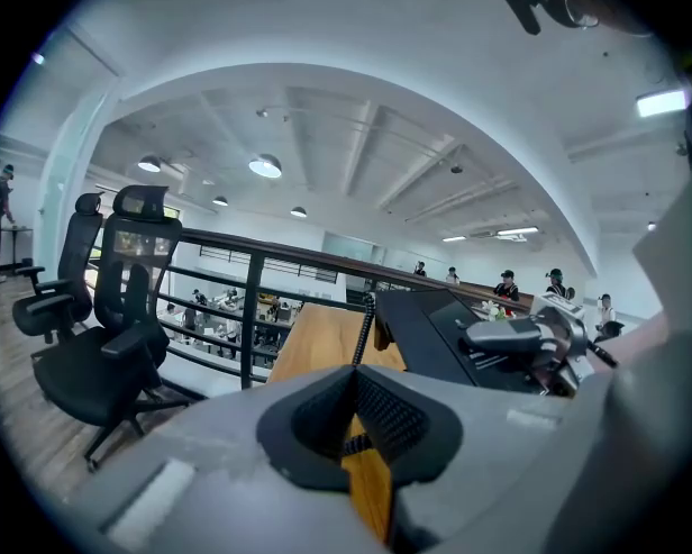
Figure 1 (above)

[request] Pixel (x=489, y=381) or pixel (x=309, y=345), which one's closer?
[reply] pixel (x=489, y=381)
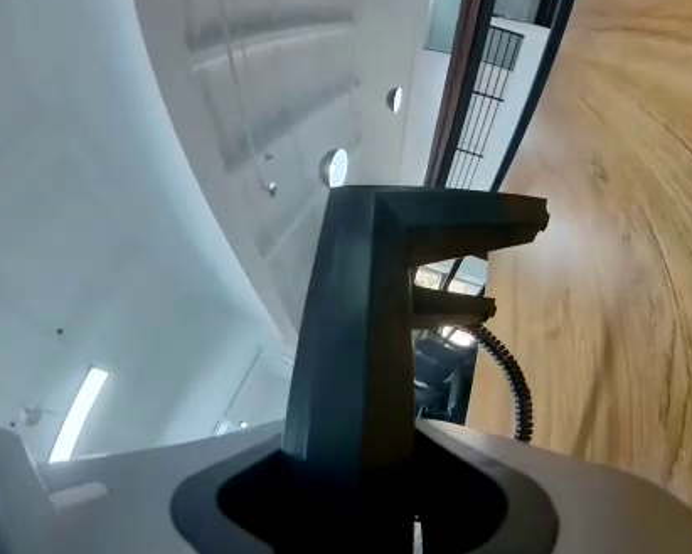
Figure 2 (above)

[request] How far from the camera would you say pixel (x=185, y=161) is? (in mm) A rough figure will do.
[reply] 1225
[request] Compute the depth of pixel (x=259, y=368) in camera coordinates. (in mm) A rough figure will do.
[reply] 3038
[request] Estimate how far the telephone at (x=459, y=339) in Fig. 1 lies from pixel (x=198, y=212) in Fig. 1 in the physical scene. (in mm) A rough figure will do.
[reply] 7478
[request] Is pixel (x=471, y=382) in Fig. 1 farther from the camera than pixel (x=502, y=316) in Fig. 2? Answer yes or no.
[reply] no
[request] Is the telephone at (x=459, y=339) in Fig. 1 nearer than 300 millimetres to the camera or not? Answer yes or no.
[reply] yes
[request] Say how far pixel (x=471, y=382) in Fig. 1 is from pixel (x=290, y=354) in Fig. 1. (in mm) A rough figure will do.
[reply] 328
